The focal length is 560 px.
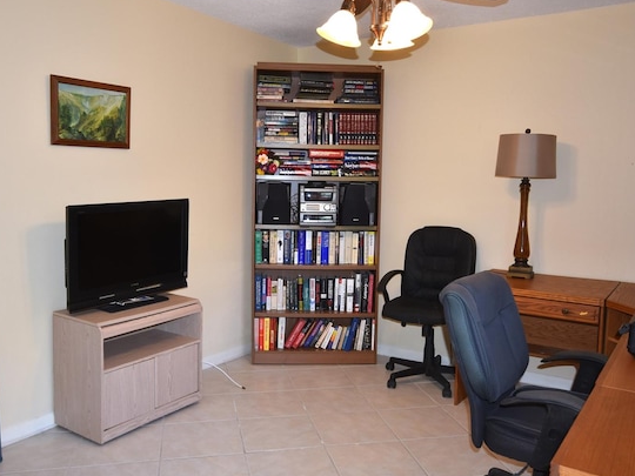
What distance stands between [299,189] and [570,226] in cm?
189

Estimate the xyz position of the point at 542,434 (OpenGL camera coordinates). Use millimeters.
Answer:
(758, -661, -1898)

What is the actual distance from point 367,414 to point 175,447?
44.6 inches

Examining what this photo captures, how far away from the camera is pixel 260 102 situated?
4.05 m

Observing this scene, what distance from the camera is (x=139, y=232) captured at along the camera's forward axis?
3210 mm

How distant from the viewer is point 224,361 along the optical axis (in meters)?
4.20

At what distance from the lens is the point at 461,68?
406cm

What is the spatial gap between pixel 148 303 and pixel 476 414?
1.96 m

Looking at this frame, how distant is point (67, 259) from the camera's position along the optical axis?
9.17ft

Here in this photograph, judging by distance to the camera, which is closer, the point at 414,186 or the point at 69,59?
the point at 69,59

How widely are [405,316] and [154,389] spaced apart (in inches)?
63.5

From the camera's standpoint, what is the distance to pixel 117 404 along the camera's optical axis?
2868mm

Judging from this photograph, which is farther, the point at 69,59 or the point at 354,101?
the point at 354,101

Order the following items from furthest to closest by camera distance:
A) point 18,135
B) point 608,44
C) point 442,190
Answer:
point 442,190, point 608,44, point 18,135

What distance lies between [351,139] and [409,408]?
6.42 ft

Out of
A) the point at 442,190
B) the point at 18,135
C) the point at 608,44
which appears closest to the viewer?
the point at 18,135

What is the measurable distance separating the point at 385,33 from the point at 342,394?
2.31 m

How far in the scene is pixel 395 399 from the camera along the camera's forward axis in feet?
11.8

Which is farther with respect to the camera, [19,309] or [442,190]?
[442,190]

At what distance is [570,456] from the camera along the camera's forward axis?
1285 mm

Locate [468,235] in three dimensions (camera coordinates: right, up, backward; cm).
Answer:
(106, 2, -393)

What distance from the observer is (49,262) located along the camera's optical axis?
2.97 metres

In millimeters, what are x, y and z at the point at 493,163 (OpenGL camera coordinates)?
(1247, 526, -3995)
